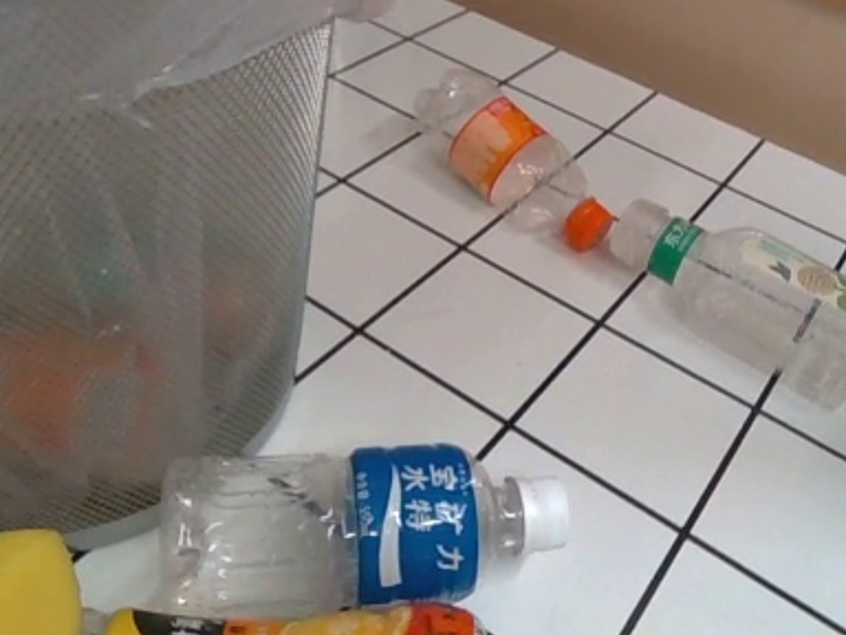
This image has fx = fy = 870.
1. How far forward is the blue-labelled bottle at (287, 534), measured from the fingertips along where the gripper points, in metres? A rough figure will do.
0.19 metres
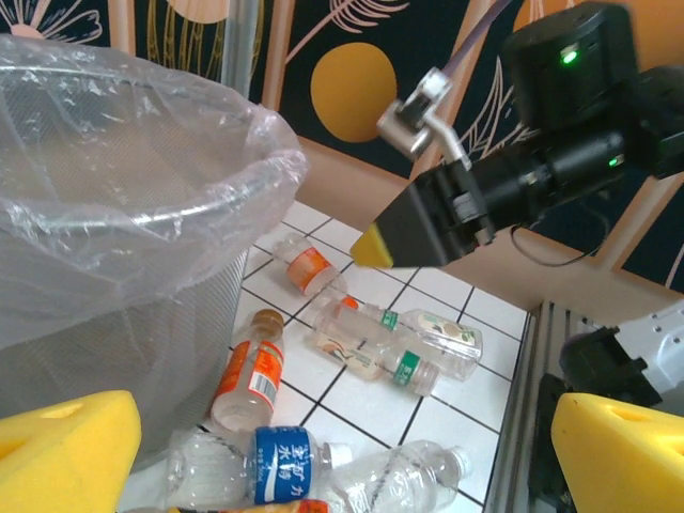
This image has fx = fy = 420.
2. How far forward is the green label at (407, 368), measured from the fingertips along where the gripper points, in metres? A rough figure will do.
0.32 metres
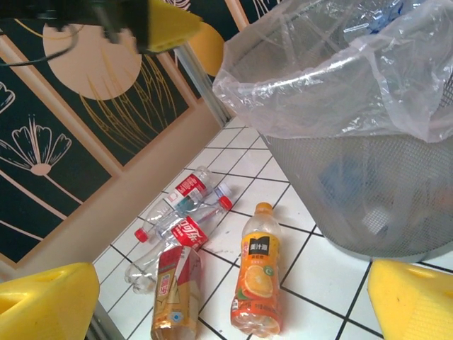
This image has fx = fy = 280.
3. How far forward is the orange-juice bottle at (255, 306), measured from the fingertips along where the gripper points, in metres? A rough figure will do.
0.16 metres
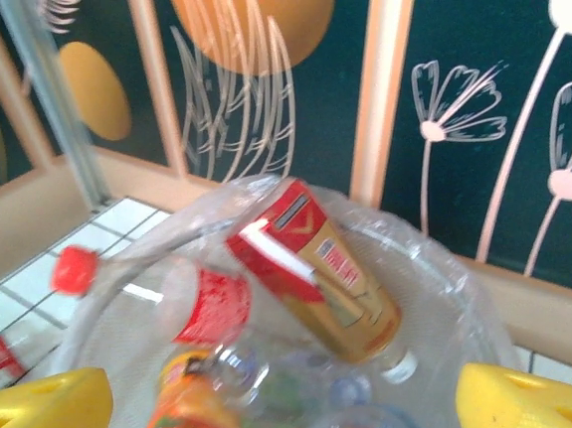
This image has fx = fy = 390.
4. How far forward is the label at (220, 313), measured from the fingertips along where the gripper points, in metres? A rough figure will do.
0.16 metres
